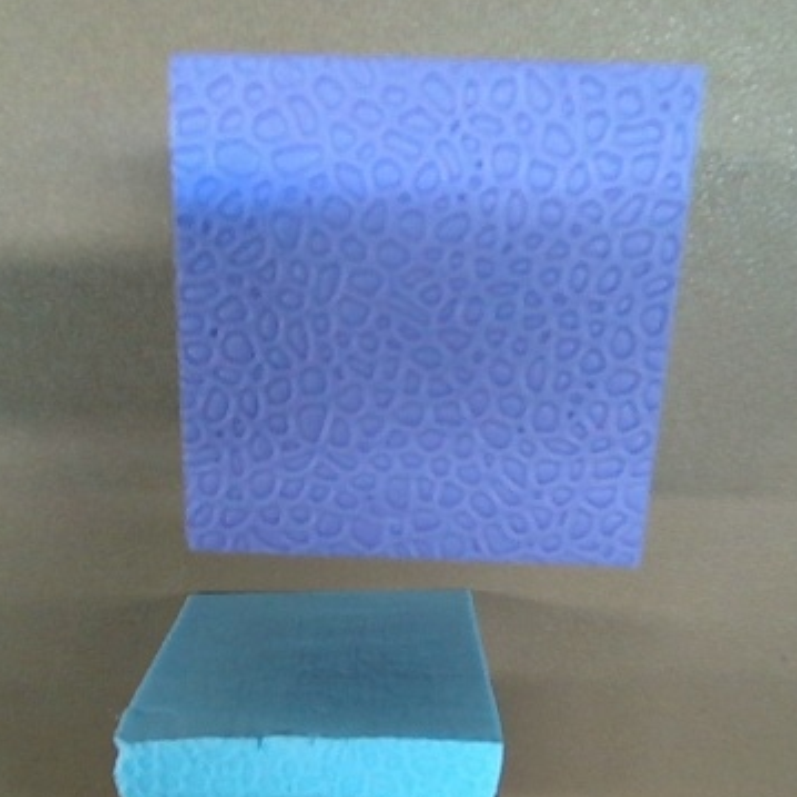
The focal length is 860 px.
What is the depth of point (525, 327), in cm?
16.4
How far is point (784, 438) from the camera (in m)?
0.169
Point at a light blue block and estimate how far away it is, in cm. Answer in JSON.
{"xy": [309, 738], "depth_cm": 12.9}
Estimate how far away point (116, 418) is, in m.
0.172
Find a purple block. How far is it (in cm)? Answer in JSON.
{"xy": [431, 247], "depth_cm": 16.0}
